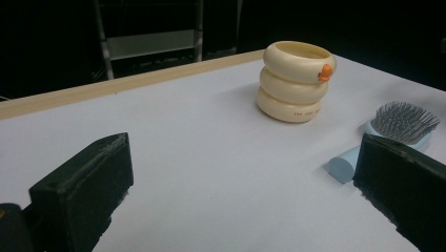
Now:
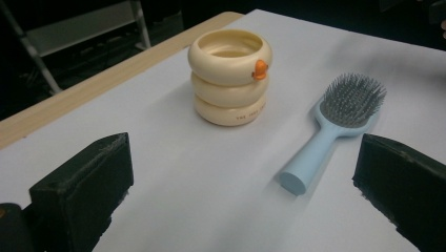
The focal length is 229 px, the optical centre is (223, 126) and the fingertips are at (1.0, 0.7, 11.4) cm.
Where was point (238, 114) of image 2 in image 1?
[296, 111]
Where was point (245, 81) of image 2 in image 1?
[310, 80]
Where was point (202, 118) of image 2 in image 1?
[261, 111]
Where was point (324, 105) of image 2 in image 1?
[375, 121]
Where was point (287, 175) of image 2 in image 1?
[339, 161]
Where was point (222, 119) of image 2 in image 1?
[281, 112]
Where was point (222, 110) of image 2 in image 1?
[282, 105]
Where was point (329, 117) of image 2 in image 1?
[380, 130]
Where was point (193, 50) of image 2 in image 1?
[270, 49]
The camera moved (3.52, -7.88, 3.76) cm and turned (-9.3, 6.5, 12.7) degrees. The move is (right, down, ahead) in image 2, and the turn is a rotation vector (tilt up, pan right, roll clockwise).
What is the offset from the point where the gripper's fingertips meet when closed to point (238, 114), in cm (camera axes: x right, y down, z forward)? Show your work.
Match in image 1: (296, 111)
Lens distortion: small
With the camera's turn undone = (296, 111) rotated by (9.3, -6.5, -12.7) degrees = (261, 61)
Shift in y = 61 - 114 = -53 px
Pixels from centre = 61 - 126 = -65 px
Depth = (focal length * move down - pixels from centre * move ahead) / shift = (229 * (-7.88) - (-65) * 3.76) / (-53) = (-1804.52 - (-244.4)) / (-53) = -1560.12 / (-53) = 29.4 cm
Right of the camera ~ 2.0 cm
Down from the camera ~ -1.4 cm
Offset = (right, down, depth) - fingertips = (2.0, -1.4, 29.4) - (1.0, 0.7, 11.4) = (1.0, -2.1, 18.0) cm
Between the fingers? no
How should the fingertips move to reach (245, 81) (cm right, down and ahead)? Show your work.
Match in image 1: (310, 80)
Lens distortion: small
With the camera's turn undone = (310, 80) rotated by (9.3, -6.5, -12.7) degrees = (269, 26)
Shift in y = 26 - 81 = -55 px
Pixels from centre = 26 - 126 = -100 px
Depth = (focal length * move down - pixels from centre * move ahead) / shift = (229 * (-7.88) - (-100) * 3.76) / (-55) = (-1804.52 - (-376)) / (-55) = -1428.52 / (-55) = 26.0 cm
Right of the camera = (x - centre x) * depth / focal length = (245 - 223) * 26.0 / 229 = 2.5 cm
Down from the camera = (y - centre y) * depth / focal length = (81 - 126) * 26.0 / 229 = -5.1 cm
Offset = (right, down, depth) - fingertips = (2.5, -5.1, 26.0) - (1.0, 0.7, 11.4) = (1.5, -5.8, 14.6) cm
Between the fingers? no
